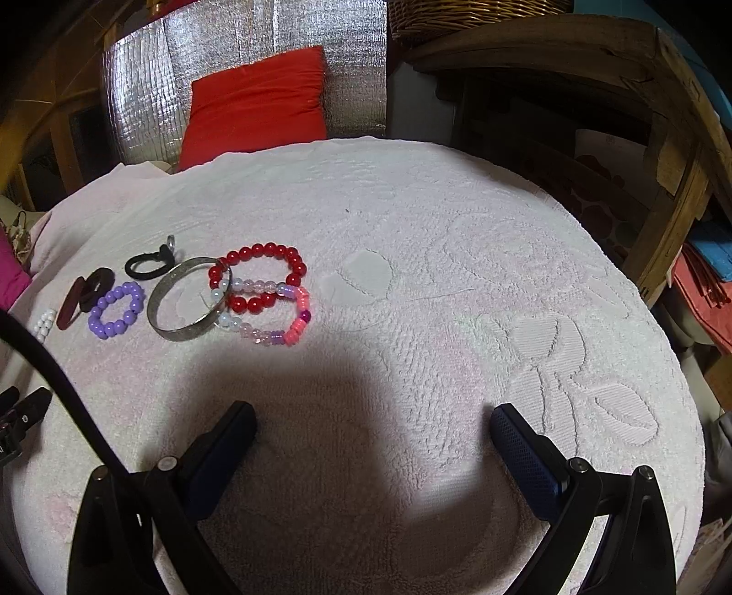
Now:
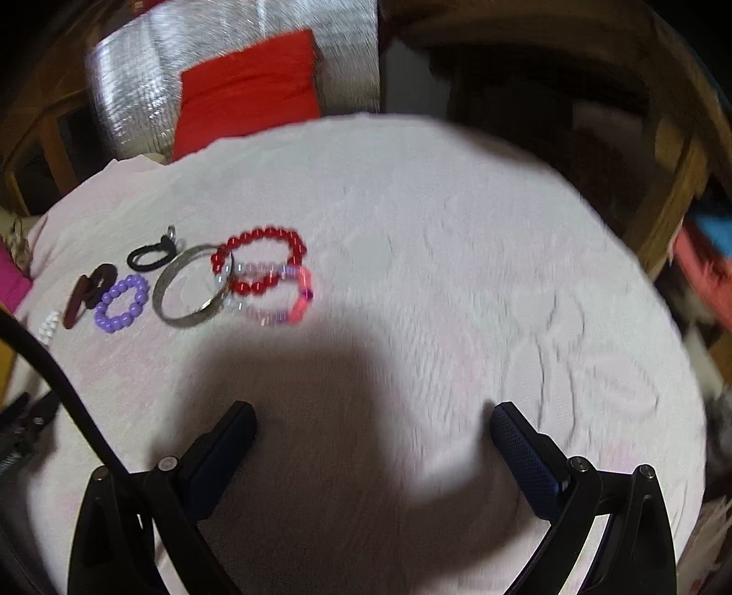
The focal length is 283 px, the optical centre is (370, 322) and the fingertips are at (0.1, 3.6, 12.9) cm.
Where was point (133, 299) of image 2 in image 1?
[128, 307]
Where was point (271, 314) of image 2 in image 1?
[267, 333]
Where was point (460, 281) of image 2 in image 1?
[460, 307]
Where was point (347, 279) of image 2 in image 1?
[347, 301]
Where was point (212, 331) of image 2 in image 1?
[207, 346]
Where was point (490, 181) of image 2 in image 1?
[493, 207]
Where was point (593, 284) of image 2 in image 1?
[594, 312]
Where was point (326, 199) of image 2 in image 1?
[328, 219]
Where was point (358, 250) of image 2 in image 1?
[359, 272]
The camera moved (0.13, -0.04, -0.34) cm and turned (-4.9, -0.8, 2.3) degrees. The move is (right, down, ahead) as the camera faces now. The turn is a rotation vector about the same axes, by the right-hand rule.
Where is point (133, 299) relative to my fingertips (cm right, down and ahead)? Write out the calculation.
In image 1: (128, 307)
Lens distortion: too large to triangulate
Depth ≈ 15.3 cm
Right of the camera ≈ -17.5 cm
Down from the camera ≈ -1.7 cm
Offset = (right, down, depth) − fingertips = (-17.5, -1.7, 15.3) − (0.1, 3.6, 12.9) = (-17.6, -5.3, 2.4) cm
Between the fingers? no
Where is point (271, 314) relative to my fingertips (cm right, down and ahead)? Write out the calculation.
In image 1: (267, 333)
Lens distortion: small
With the camera's turn undone = (267, 333) rotated by (4.9, 0.8, -2.3) degrees = (272, 313)
Shift in x = 272 − 271 = 1 px, too small to triangulate
Depth ≈ 14.1 cm
Right of the camera ≈ -5.2 cm
Down from the camera ≈ -0.4 cm
Offset = (right, down, depth) − fingertips = (-5.2, -0.4, 14.1) − (0.1, 3.6, 12.9) = (-5.3, -4.0, 1.2) cm
Between the fingers? no
